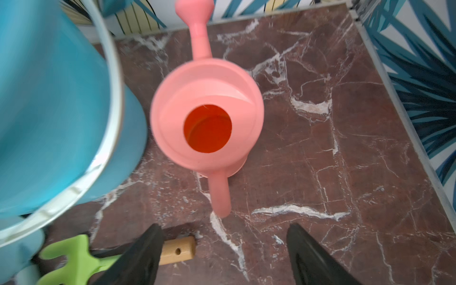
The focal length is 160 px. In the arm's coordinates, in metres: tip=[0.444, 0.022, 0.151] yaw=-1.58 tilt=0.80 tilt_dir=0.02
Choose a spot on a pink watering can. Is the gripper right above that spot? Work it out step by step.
Pink watering can: at (208, 110)
Spot straight below the gripper: (228, 214)
Offset right in the picture: about -0.016 m
Offset up in the picture: about 0.086 m
Picture right, in the arm's axes = (cos(yaw), sin(yaw)) = (cos(-1.58), sin(-1.58)) = (-0.009, -1.000)
Picture up, in the arm's axes = (-sin(yaw), cos(yaw)) = (1.000, -0.009)
Move = offset right * picture right + offset up * picture up = -0.016 * (-0.009, -1.000) + 0.086 * (1.000, -0.009) = (0.086, 0.015) m
Target = tip + move = (0.444, 0.022) + (0.086, 0.015) = (0.530, 0.037) m
Distance to move = sqrt(0.086^2 + 0.015^2) = 0.087 m
Lined up (within 0.02 m)? 0.087 >= 0.02, so no
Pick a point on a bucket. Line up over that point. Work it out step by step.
Bucket: at (62, 118)
Spot straight below the gripper: (228, 214)
Offset right in the picture: about -0.115 m
Offset up in the picture: about 0.067 m
Picture right, in the arm's axes = (cos(yaw), sin(yaw)) = (cos(-1.58), sin(-1.58)) = (-0.009, -1.000)
Picture up, in the arm's axes = (-sin(yaw), cos(yaw)) = (1.000, -0.009)
Move = offset right * picture right + offset up * picture up = -0.115 * (-0.009, -1.000) + 0.067 * (1.000, -0.009) = (0.068, 0.114) m
Target = tip + move = (0.444, 0.022) + (0.068, 0.114) = (0.512, 0.136) m
Distance to move = sqrt(0.068^2 + 0.114^2) = 0.133 m
Lined up already (within 0.02 m)? 0.133 >= 0.02, so no
